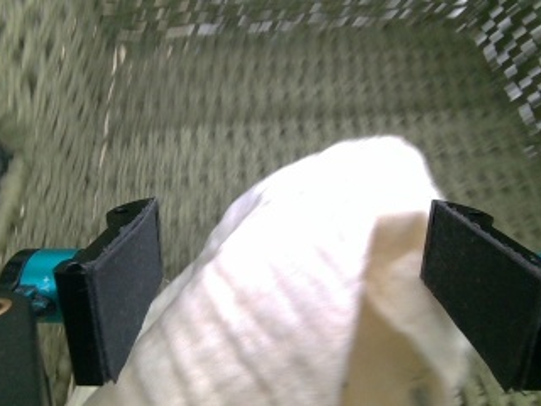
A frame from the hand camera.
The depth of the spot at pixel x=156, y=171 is 199 mm.
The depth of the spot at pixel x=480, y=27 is 246 mm.
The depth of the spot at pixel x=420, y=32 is 255 mm.
